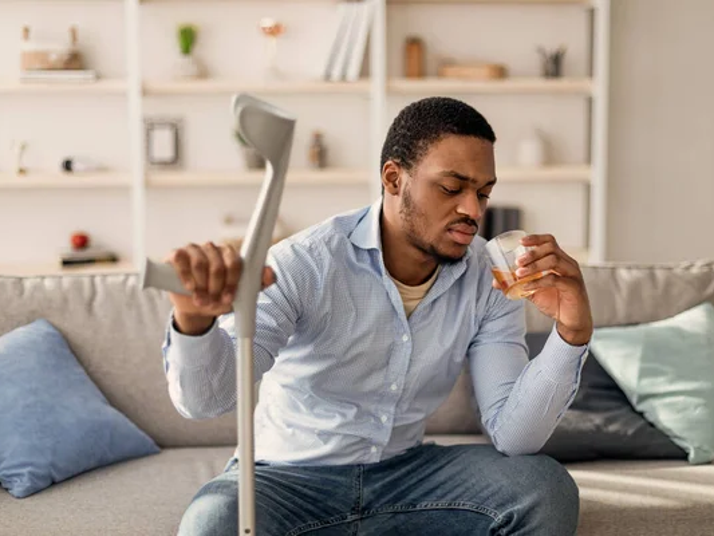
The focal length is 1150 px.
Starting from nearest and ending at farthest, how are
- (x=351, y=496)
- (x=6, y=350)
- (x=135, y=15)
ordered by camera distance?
(x=351, y=496) → (x=6, y=350) → (x=135, y=15)

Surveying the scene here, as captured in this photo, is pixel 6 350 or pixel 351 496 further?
pixel 6 350

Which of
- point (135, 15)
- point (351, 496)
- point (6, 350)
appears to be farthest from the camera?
point (135, 15)

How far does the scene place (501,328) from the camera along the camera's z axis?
7.10 feet

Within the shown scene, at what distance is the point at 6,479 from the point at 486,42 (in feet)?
11.3

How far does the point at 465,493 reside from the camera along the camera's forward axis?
1956mm

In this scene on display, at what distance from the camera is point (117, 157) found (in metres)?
4.98

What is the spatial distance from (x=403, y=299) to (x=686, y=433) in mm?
782

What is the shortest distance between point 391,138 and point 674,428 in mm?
928

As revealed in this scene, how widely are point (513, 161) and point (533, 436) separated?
10.9ft

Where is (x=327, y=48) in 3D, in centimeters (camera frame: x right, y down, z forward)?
(-13, -95, 500)

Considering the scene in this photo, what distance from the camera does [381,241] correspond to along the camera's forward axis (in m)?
2.16

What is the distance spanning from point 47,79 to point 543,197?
2218mm

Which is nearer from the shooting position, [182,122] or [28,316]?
[28,316]

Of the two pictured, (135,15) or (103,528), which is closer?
(103,528)

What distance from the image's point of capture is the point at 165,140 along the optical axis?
4.96m

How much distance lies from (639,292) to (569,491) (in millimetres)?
1004

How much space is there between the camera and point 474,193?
2.03 metres

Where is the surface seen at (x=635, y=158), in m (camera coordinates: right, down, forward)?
(1.28, -0.50, 5.26)

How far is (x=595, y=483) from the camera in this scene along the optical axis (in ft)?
7.66

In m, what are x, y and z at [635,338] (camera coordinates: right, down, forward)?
(0.65, 0.16, 2.67)

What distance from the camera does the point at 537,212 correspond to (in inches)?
205

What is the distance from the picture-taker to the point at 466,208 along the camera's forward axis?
2016 millimetres
